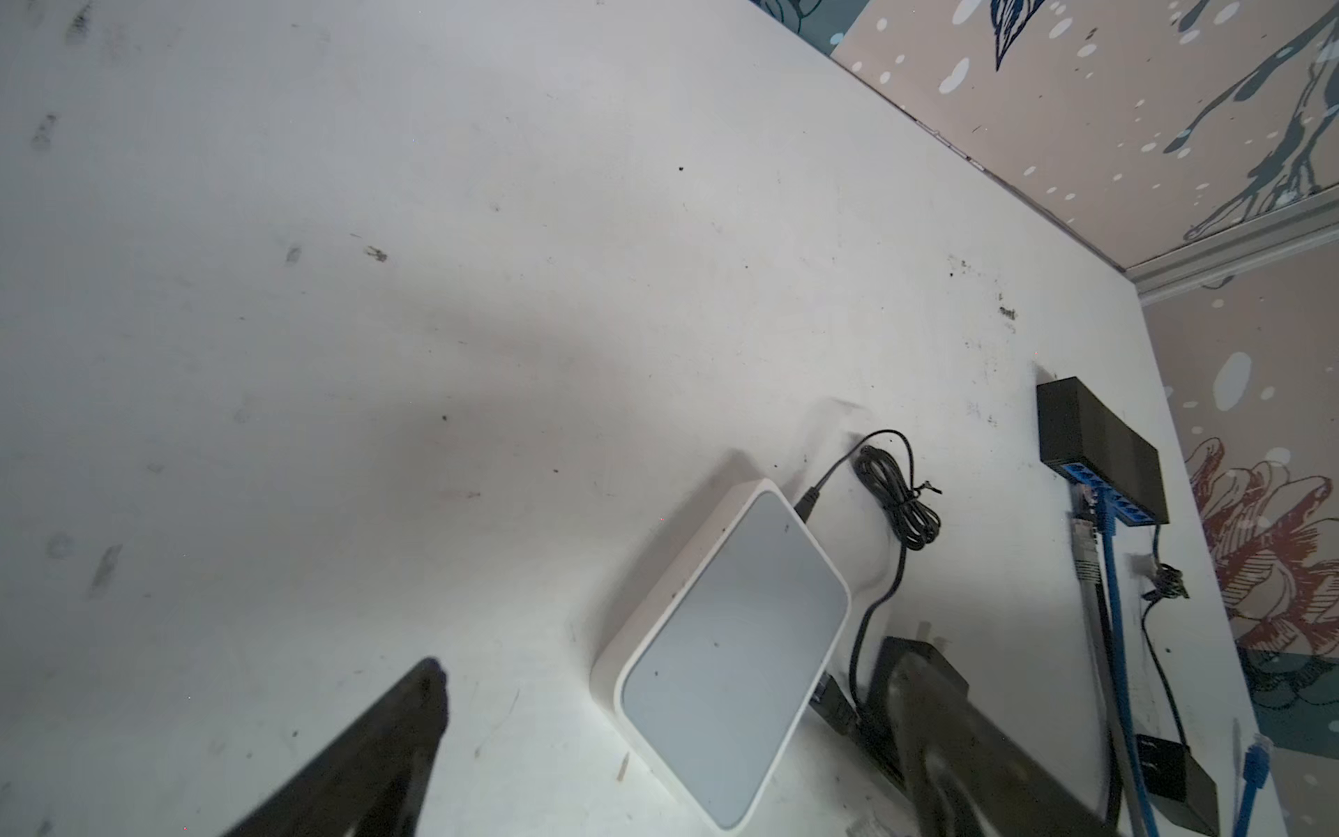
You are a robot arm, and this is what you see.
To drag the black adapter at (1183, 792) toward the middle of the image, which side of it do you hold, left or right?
left
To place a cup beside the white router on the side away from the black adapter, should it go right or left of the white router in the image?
left
